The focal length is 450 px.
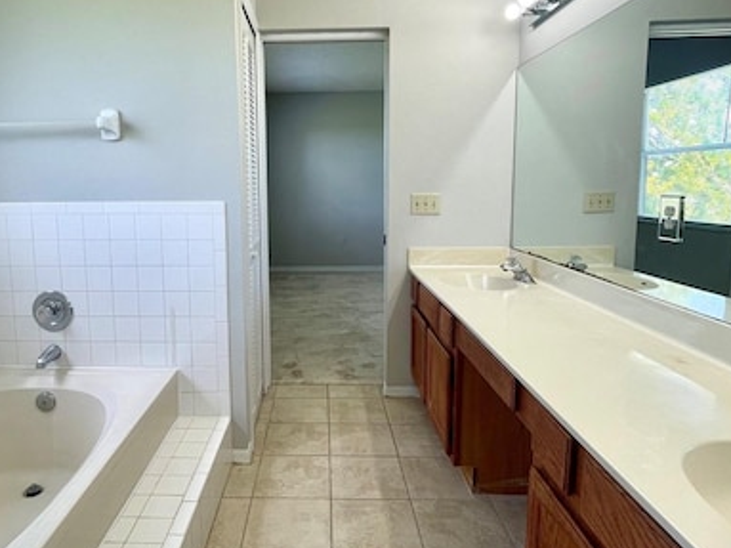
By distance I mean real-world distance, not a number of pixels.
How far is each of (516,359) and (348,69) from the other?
4133 millimetres

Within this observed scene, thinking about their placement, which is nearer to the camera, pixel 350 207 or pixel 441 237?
pixel 441 237

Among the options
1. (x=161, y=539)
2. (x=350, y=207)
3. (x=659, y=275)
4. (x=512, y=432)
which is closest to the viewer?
(x=161, y=539)

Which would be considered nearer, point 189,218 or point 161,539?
point 161,539

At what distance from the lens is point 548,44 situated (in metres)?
2.10

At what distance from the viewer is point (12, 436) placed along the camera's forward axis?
1677 millimetres

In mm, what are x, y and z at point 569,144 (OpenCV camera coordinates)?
(869, -581, 2040)

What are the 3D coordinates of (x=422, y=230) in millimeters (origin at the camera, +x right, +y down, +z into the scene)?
(287, -254, 2487)

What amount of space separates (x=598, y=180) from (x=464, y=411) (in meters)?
1.05

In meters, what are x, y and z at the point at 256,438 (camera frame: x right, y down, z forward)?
(-0.56, 0.80, 2.24)

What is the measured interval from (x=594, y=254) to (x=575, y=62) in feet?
2.68

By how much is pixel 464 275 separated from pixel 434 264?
21 cm

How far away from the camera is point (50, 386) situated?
1700mm

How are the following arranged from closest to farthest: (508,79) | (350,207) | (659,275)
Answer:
(659,275) < (508,79) < (350,207)

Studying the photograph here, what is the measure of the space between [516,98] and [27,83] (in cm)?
229

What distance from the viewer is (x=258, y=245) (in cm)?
235

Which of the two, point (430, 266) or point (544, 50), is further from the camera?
point (430, 266)

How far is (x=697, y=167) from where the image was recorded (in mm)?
1373

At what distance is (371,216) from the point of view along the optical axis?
19.5ft

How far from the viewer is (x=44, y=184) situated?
170 cm

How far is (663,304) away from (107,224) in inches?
78.7

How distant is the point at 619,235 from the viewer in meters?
1.72

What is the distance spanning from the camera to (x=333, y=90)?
18.1 feet
